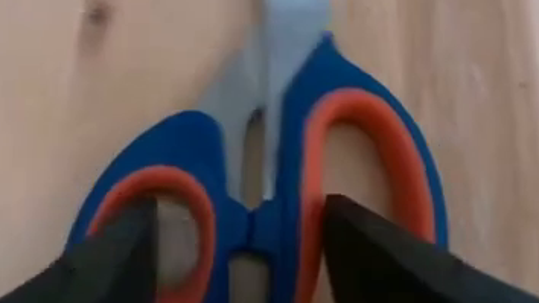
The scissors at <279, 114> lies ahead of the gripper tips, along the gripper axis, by 14 millimetres.
